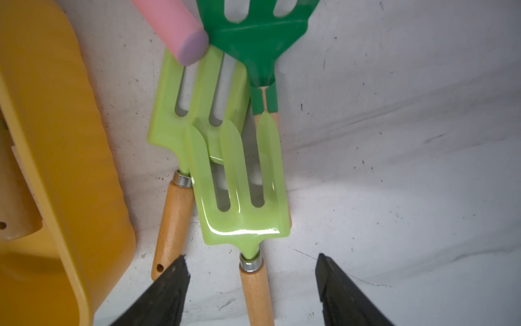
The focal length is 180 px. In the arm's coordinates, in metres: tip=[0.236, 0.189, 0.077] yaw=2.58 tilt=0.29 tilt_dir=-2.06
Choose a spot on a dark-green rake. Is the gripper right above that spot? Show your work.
Dark-green rake: at (254, 30)
Where the gripper would land: (256, 226)
Gap right in the image: about -0.002 m
Gap up in the image: about 0.126 m
Image right, in the arm's axes = (cos(yaw), sin(yaw)) = (cos(2.58), sin(2.58)) = (-0.846, 0.533)
Image up, in the arm's axes = (-sin(yaw), cos(yaw)) = (-0.533, -0.846)
Move = gap right * image right + gap up * image up = -0.002 * (-0.846, 0.533) + 0.126 * (-0.533, -0.846) = (-0.065, -0.108) m
Goal = tip + move = (0.236, 0.189) + (-0.065, -0.108) = (0.171, 0.081) m
Distance to move = sqrt((-0.065)^2 + (-0.108)^2) = 0.126 m
Lined up (within 0.02 m)? 0.126 >= 0.02, so no
